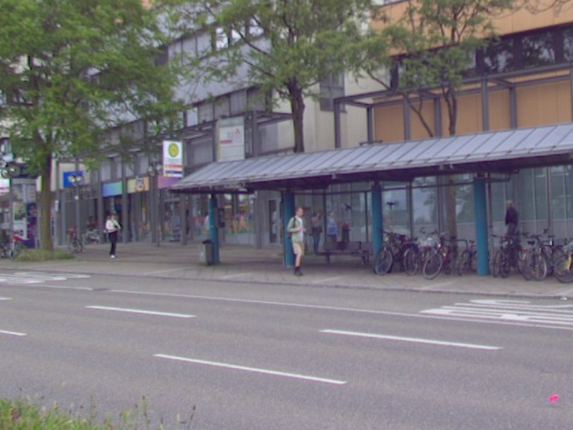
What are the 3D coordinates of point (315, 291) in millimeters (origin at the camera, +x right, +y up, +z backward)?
(748, -1869, -20825)

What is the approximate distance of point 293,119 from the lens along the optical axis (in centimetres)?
3687

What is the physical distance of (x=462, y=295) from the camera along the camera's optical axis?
18.0m

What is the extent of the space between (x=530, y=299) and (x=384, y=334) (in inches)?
224

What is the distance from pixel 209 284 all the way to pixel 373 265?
4.61 metres

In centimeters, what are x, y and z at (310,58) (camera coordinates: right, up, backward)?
(75, 453, -2436)

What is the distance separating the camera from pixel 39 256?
1323 inches

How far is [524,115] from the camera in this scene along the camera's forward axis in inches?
1184

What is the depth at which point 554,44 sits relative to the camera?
29.7 m

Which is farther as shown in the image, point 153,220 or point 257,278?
point 153,220

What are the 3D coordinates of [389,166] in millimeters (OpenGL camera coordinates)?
(2663, 1212, -20946)

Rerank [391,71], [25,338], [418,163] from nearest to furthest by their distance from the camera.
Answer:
1. [25,338]
2. [418,163]
3. [391,71]

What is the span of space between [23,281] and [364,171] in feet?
40.8

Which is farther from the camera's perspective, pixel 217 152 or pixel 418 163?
pixel 217 152

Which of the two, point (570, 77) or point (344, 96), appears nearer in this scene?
point (570, 77)

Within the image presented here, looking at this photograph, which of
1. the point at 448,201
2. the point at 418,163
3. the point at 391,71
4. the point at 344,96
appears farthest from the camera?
the point at 344,96

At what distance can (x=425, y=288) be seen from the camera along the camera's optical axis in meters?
19.7

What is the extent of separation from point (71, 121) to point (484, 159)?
1812 cm

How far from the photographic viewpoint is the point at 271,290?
21689 millimetres

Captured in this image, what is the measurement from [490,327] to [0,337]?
7785 millimetres

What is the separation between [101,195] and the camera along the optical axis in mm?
49235

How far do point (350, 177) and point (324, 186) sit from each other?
16.9ft

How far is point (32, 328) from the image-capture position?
14.1 m
